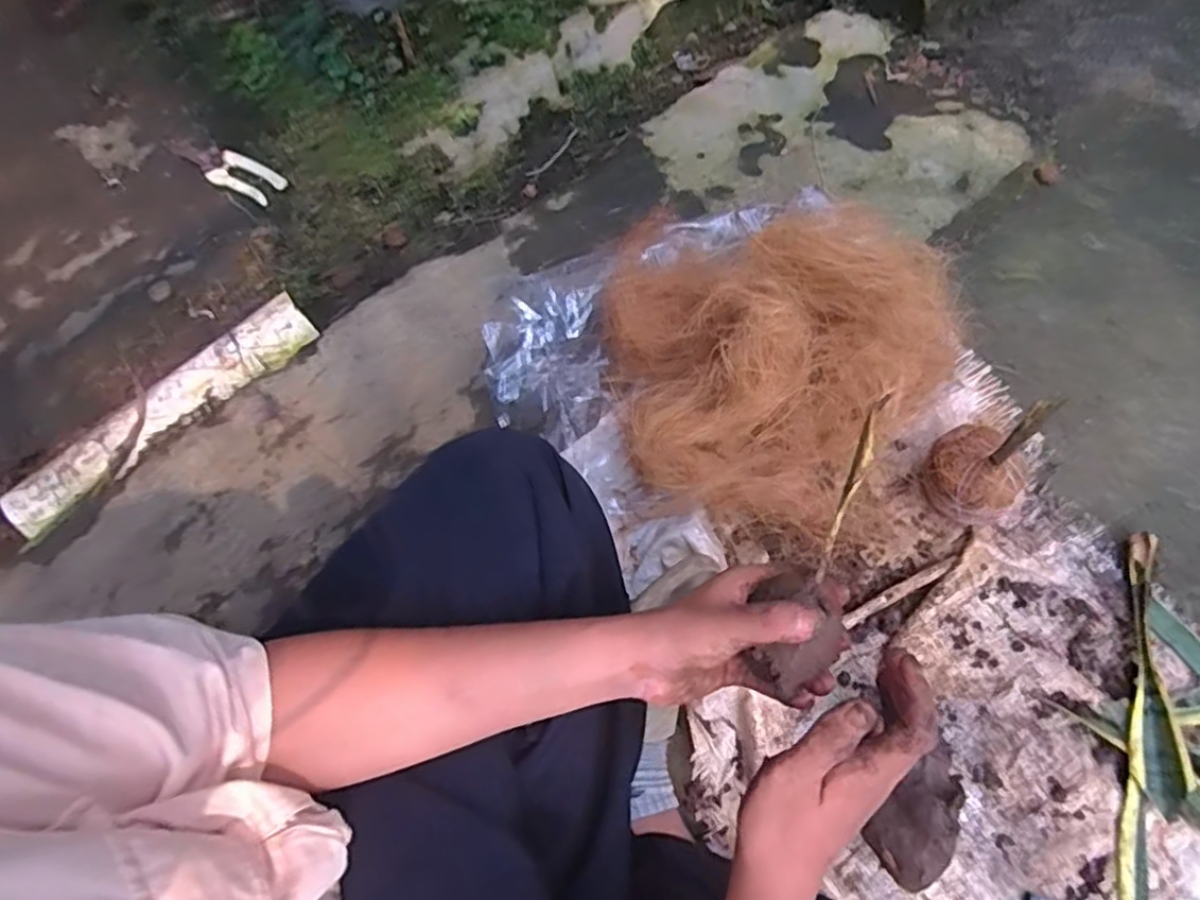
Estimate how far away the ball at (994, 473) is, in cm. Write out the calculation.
Edges: (1039, 400), (978, 525)
Real size ≈ 12.5 cm
Apparent size = √((1039 - 978)² + (525 - 400)²) = 139 px
Focal length ≈ 710 px
Distance = focal length × real size / apparent size = 710 × 12.5 / 139 = 63.8 cm
